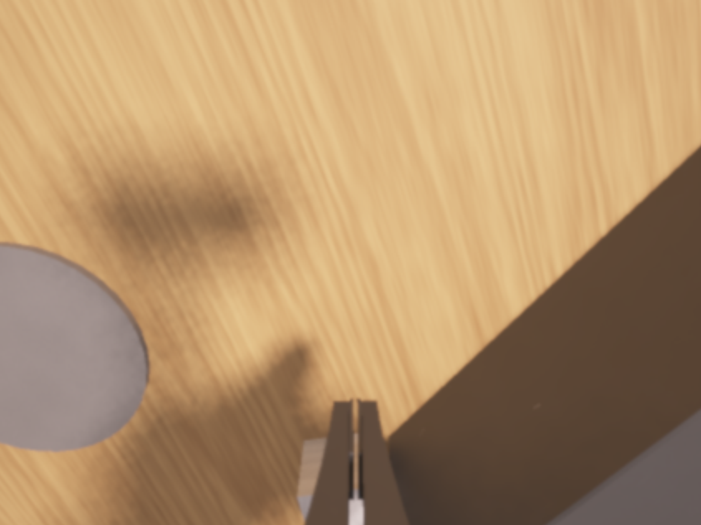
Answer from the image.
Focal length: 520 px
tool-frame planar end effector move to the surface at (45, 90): left: 10 cm and up: 7 cm
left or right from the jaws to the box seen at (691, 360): right
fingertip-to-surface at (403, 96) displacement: right: 2 cm, up: 6 cm and forward: 8 cm
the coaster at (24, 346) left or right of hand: left
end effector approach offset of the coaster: 7 cm
